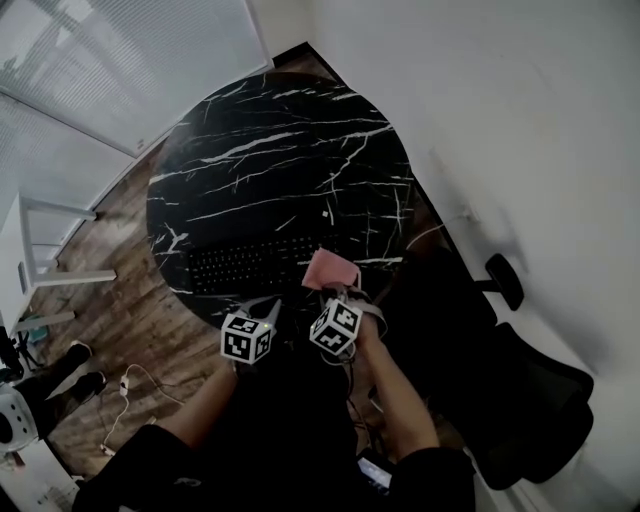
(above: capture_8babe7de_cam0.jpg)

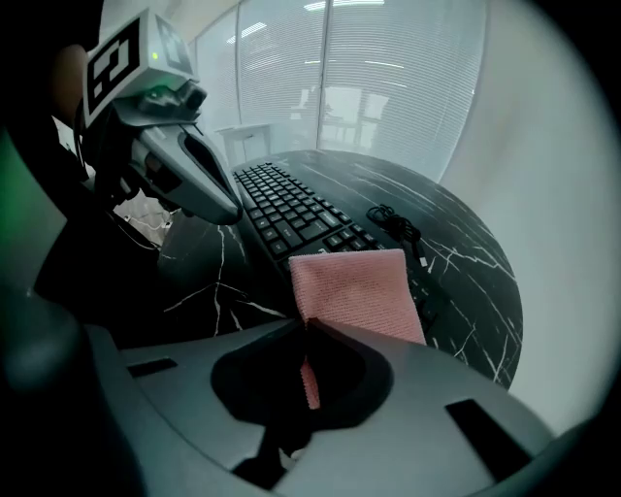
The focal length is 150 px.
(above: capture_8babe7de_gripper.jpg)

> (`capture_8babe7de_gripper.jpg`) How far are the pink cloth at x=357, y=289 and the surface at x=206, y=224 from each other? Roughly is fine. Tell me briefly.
233 mm
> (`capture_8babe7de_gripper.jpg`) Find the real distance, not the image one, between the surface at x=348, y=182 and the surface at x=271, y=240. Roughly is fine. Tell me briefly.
Somewhere around 257 mm.
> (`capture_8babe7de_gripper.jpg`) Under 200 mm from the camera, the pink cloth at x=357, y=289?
Yes
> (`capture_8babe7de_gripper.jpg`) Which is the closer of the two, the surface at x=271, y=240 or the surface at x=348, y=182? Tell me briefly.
Closer: the surface at x=271, y=240
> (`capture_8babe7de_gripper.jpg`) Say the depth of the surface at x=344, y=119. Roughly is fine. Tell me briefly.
The camera is 937 mm from the surface at x=344, y=119.
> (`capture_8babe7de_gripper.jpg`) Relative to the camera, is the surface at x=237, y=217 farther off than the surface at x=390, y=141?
No
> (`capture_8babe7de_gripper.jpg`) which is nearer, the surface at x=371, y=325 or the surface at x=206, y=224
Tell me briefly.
Going with the surface at x=371, y=325.
